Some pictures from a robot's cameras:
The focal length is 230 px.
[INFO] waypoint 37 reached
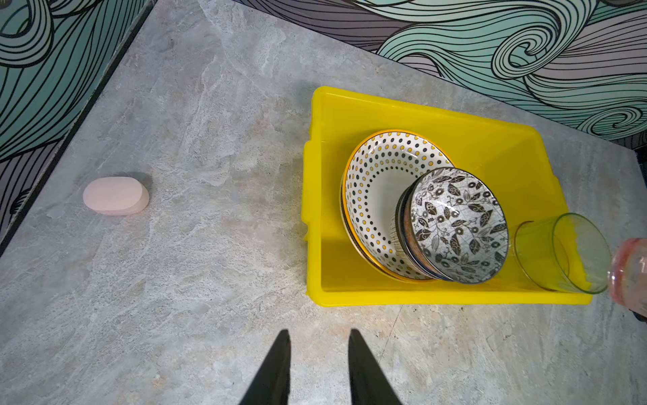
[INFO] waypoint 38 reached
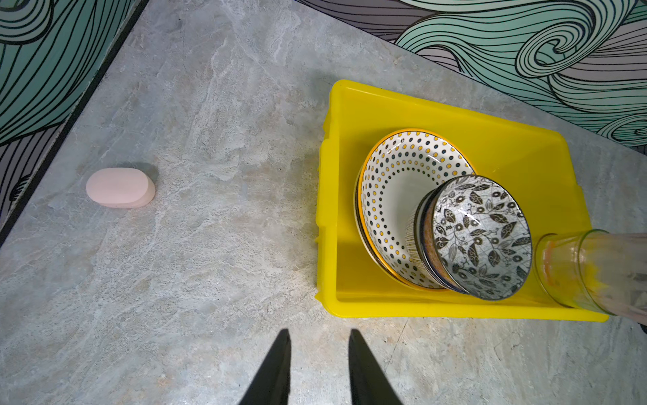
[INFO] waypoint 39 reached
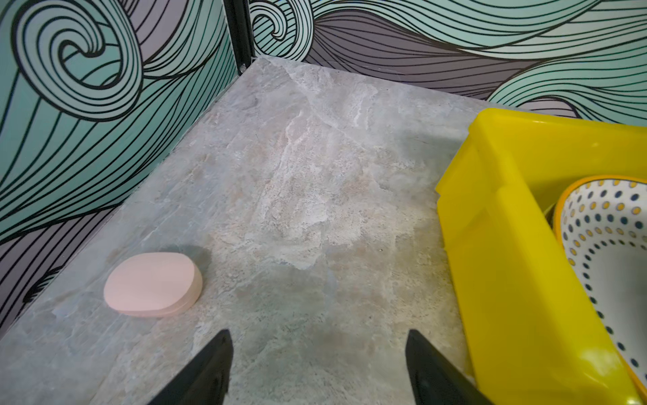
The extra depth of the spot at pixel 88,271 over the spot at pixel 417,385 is 10.4 centimetres.
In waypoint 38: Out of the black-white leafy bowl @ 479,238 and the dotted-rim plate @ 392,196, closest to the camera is the black-white leafy bowl.
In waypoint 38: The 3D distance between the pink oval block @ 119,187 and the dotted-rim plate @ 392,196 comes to 33.0 centimetres.
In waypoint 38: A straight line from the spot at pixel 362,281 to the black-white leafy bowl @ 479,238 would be 14.9 centimetres long.
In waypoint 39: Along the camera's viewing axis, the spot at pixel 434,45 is 36.7 centimetres out.
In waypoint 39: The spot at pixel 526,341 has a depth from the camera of 11.2 centimetres.
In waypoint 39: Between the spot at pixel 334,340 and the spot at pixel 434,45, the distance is 42.8 centimetres.
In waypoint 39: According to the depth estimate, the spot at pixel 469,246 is 17.0 centimetres from the camera.
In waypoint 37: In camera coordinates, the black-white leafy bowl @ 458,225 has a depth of 28.3 centimetres.
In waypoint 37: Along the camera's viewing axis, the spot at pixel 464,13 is 41.7 centimetres out.
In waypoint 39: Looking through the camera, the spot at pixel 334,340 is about 17.0 centimetres away.
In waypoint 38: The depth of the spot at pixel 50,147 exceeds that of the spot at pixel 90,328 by 7.0 centimetres.
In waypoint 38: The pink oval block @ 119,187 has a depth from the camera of 25.2 centimetres.
